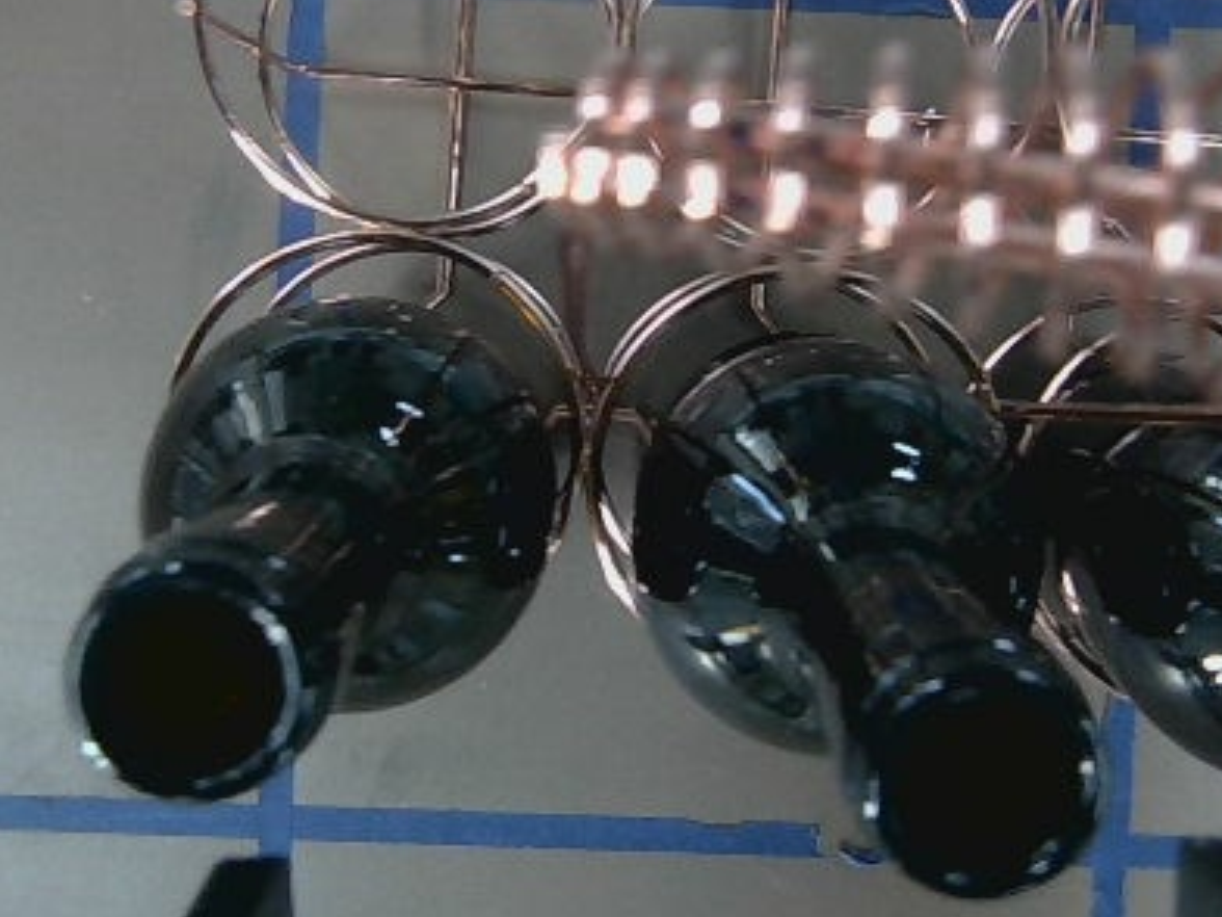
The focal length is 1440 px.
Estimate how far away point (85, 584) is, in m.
0.405
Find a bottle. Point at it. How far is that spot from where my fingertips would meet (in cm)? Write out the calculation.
Where the fingertips would meet: pixel (727, 879), depth ≈ 16.0 cm
Bottle: pixel (350, 463), depth ≈ 20.2 cm
Forward = object depth − fingertip depth = 20.2 − 16.0 = 4.2 cm
Right of the fingertips ≈ -5.0 cm
Down from the fingertips ≈ -4.2 cm
Total distance = √(forward² + right² + down²) = √(4.2² + (-5.0)² + (-4.2)²) = 7.8 cm
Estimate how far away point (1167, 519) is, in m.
0.252
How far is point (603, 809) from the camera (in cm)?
40.8
